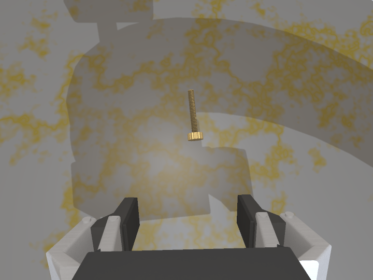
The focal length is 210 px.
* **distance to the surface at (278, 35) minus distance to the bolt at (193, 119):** 25 mm
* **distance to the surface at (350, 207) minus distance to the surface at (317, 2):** -27 mm
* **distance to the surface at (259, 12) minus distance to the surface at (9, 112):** 30 mm
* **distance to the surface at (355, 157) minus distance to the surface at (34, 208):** 24 mm
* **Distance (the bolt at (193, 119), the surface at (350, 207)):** 144 mm
